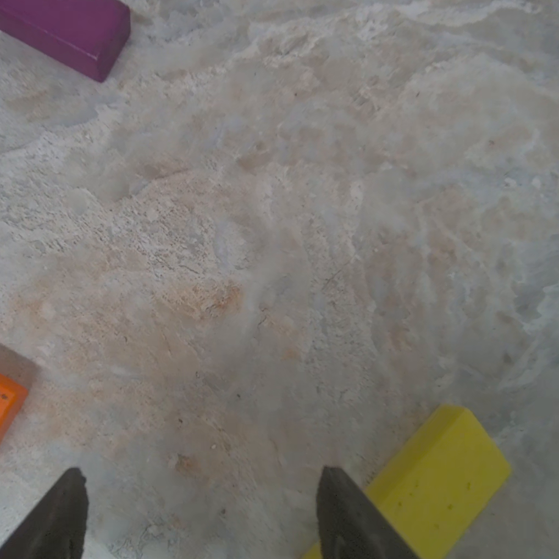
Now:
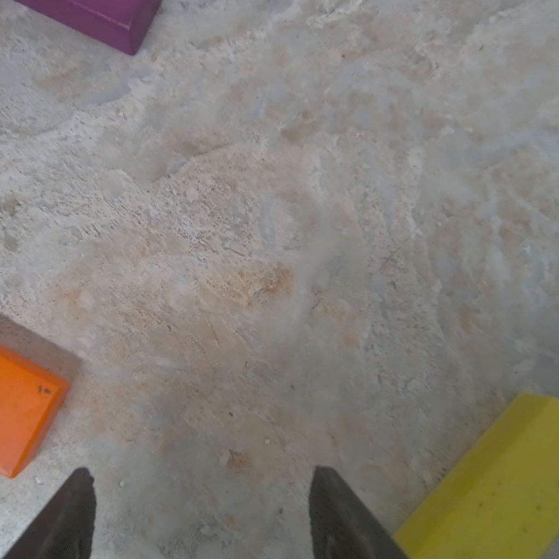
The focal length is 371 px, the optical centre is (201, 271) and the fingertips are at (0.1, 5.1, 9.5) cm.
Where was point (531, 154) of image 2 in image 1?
[458, 191]
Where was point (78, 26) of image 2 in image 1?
[49, 52]
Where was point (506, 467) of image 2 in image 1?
[423, 470]
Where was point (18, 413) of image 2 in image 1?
out of view
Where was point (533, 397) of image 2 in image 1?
[452, 408]
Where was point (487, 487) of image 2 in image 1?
[406, 488]
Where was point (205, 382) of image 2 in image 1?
[157, 390]
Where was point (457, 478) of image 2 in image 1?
[382, 480]
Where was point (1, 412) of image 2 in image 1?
out of view
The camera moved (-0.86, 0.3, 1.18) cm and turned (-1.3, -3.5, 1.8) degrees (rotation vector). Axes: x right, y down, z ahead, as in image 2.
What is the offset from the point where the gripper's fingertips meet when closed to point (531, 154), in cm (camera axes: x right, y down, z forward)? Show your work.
In image 1: (458, 191)
Lens distortion: small
Corrected for the turn = (458, 191) rotated by (1.3, 3.5, -1.8) degrees = (492, 169)
Shift in x = 492 - 531 = -39 px
Pixels from centre = 492 - 201 = 291 px
Depth = (focal length · move right - pixels from centre · move ahead) / shift = (371 · (-0.86) - 291 · 1.18) / (-39) = (-319.06 - 343.38) / (-39) = -662.44 / (-39) = 17.0 cm
Right of the camera ≈ 15.2 cm
Down from the camera ≈ -5.1 cm
Offset = (right, down, depth) - fingertips = (15.2, -5.1, 17.0) - (0.1, 5.1, 9.5) = (15.1, -10.2, 7.5) cm
Is that point where the fingertips would close? no
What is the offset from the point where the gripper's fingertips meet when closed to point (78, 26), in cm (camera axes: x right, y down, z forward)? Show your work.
In image 1: (49, 52)
Lens distortion: small
Corrected for the turn = (49, 52) rotated by (1.3, 3.5, -1.8) degrees = (66, 50)
Shift in y = 50 - 26 = 24 px
Pixels from centre = 50 - 271 = -221 px
Depth = (focal length · move down - pixels from centre · move ahead) / shift = (371 · 0.3 - (-221) · 1.18) / 24 = (111.3 - (-260.78)) / 24 = 372.08 / 24 = 15.5 cm
Right of the camera ≈ -5.2 cm
Down from the camera ≈ -9.6 cm
Offset = (right, down, depth) - fingertips = (-5.2, -9.6, 15.5) - (0.1, 5.1, 9.5) = (-5.3, -14.7, 6.0) cm
Is that point where the fingertips would close? no
